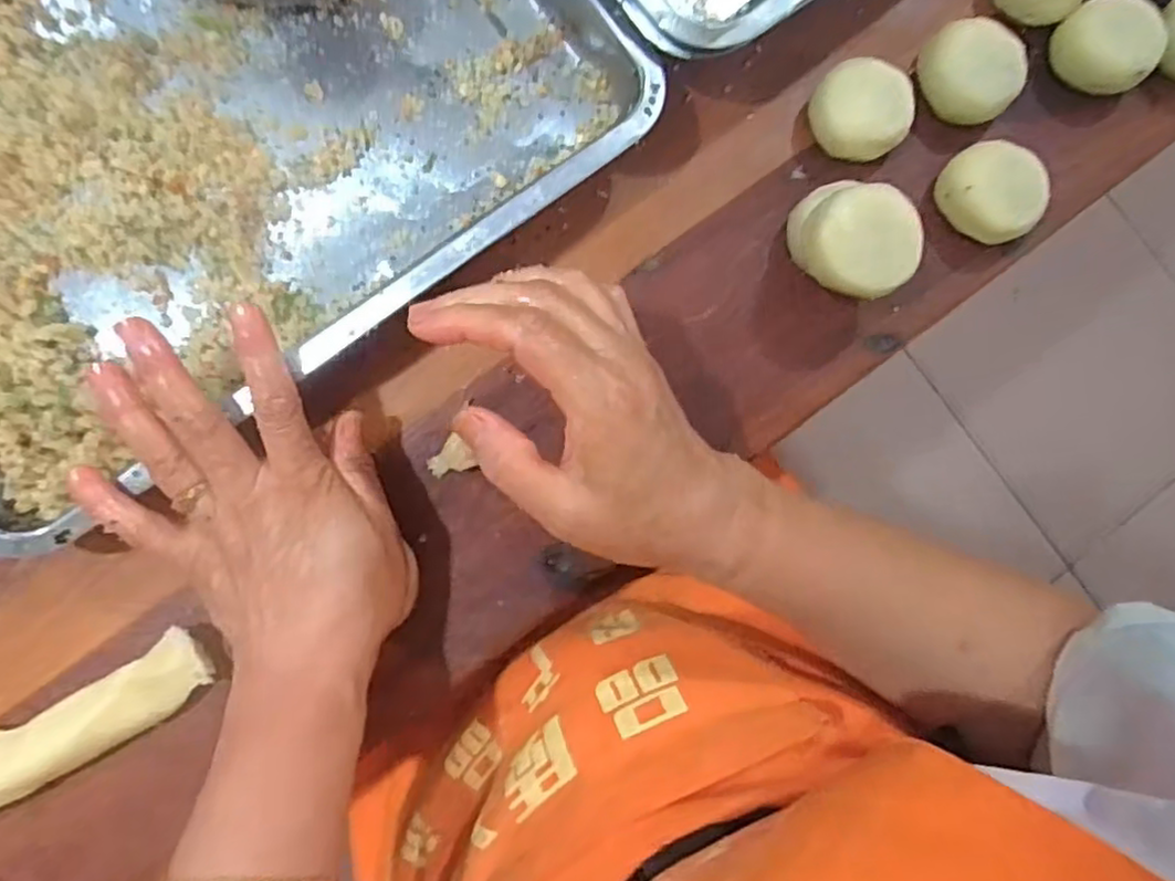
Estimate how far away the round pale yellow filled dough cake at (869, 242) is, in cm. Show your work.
Edges: (799, 243), (924, 243)
Real span ≈ 6.1 cm
Span in the image = 924 - 799 = 125 px
Focal length ≈ 740 px
Depth = focal length · real span / span in the image = 740 · 6.1 / 125 = 36.1 cm
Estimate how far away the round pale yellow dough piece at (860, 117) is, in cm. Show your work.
Edges: (806, 110), (916, 110)
Real span ≈ 5.9 cm
Span in the image = 916 - 806 = 110 px
Depth = focal length · real span / span in the image = 740 · 5.9 / 110 = 39.7 cm
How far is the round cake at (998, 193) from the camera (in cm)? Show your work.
Edges: (932, 193), (1051, 193)
Real span ≈ 6.3 cm
Span in the image = 1051 - 932 = 119 px
Depth = focal length · real span / span in the image = 740 · 6.3 / 119 = 39.2 cm
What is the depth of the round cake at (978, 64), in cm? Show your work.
Edges: (914, 71), (1028, 71)
Real span ≈ 6.3 cm
Span in the image = 1028 - 914 = 114 px
Depth = focal length · real span / span in the image = 740 · 6.3 / 114 = 40.9 cm
